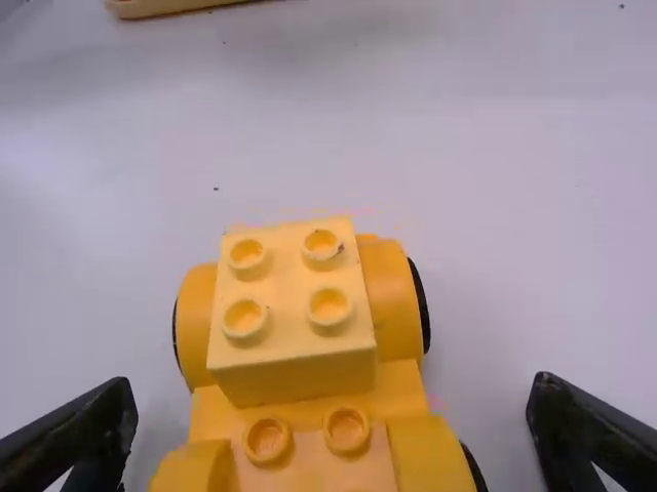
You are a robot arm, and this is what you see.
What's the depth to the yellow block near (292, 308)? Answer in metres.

0.079

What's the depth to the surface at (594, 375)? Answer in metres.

0.104

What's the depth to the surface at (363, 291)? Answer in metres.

0.080

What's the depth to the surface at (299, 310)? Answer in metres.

0.078

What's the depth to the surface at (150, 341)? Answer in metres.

0.123

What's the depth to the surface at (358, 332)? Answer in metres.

0.074

